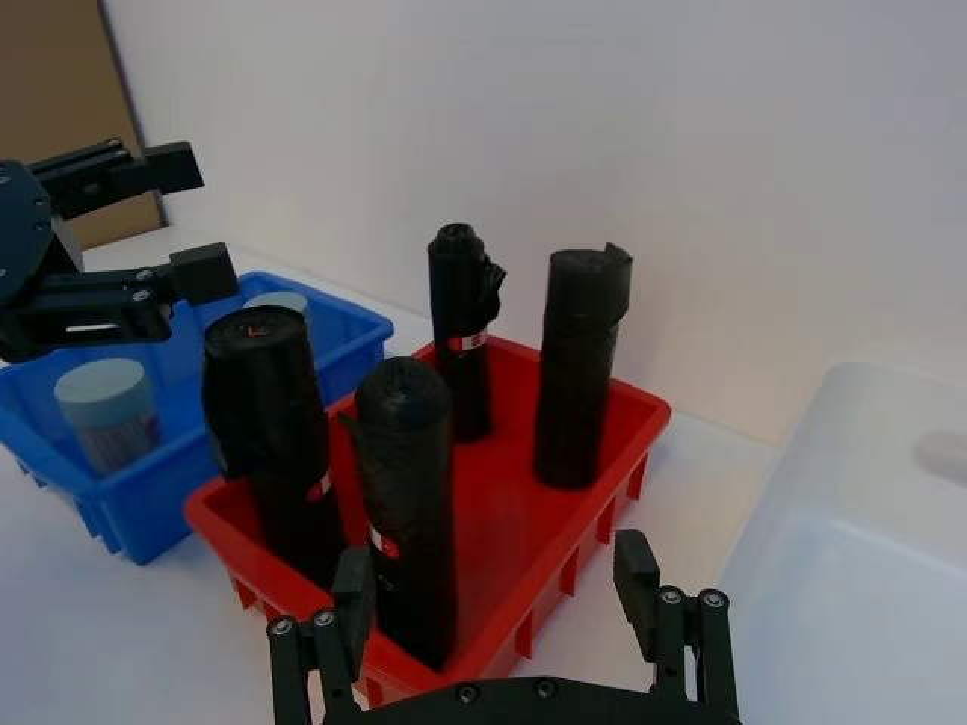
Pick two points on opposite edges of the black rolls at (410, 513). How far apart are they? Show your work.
Physical size ≈ 3.7 cm
Edge pixels: (367, 515), (453, 512)
Apparent size = √((453 - 367)² + (515 - 512)²) = 86 px
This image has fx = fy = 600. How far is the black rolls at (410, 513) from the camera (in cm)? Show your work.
Distance = focal length · physical size / apparent size = 600 · 3.7 / 86 = 25.8 cm
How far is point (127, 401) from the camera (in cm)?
36.8
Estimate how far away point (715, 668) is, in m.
0.124
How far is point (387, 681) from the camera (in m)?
0.237
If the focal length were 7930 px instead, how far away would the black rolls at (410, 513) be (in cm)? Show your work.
Distance = focal length · physical size / apparent size = 7930 · 3.7 / 86 = 341.2 cm
